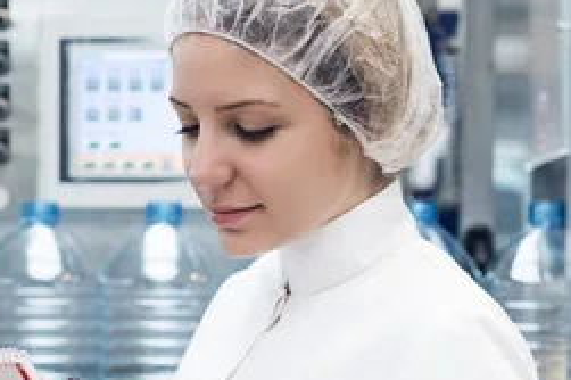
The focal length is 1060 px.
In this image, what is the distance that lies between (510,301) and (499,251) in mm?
348

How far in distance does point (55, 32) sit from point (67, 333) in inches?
25.3

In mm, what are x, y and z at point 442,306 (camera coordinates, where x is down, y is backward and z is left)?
(99, -902, -134)

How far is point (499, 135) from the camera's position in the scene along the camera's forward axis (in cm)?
297

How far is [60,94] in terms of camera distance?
222 centimetres

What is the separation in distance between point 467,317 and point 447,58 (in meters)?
1.69

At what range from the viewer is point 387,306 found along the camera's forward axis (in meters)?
0.94

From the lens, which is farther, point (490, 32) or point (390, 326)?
point (490, 32)

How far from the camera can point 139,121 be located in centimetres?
220

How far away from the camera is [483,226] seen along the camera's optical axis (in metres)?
2.39

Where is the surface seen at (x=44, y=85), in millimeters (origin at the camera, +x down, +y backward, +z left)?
(-217, -2227, 502)

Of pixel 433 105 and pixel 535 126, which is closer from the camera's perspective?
pixel 433 105

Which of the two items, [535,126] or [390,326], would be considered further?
[535,126]

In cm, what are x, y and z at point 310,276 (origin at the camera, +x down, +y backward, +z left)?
(8, -100, -2)

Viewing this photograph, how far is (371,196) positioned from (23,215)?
3.84 ft

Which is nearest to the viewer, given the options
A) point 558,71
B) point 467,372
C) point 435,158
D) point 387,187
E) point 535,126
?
point 467,372

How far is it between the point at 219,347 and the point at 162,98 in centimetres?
117

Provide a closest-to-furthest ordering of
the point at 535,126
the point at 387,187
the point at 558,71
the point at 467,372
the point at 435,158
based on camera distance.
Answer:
the point at 467,372
the point at 387,187
the point at 558,71
the point at 535,126
the point at 435,158

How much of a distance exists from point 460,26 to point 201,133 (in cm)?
169

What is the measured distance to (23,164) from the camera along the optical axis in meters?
2.26

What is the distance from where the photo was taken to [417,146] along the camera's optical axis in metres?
1.00

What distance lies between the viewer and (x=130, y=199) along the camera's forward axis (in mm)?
2193

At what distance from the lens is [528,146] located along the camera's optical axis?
101 inches
